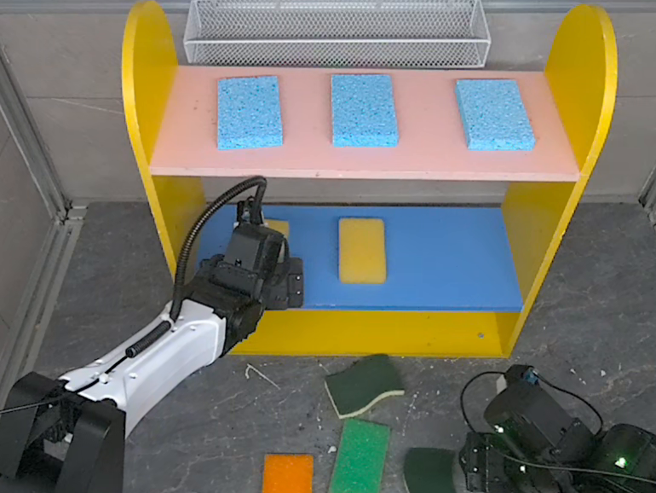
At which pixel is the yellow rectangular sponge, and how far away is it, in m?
(362, 246), 0.949 m
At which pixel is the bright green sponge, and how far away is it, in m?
(357, 472), 0.871 m
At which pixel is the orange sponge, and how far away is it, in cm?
(286, 484), 86.2 cm
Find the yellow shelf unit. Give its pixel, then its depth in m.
(423, 217), 0.990 m
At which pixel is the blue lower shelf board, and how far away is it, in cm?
(437, 258), 94.7 cm
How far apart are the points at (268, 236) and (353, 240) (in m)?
0.265
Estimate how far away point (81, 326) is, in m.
1.050
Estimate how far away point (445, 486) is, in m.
0.863
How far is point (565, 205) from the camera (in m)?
0.736
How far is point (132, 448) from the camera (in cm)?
91.5
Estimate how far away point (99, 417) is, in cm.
46.7
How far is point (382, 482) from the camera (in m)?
0.876
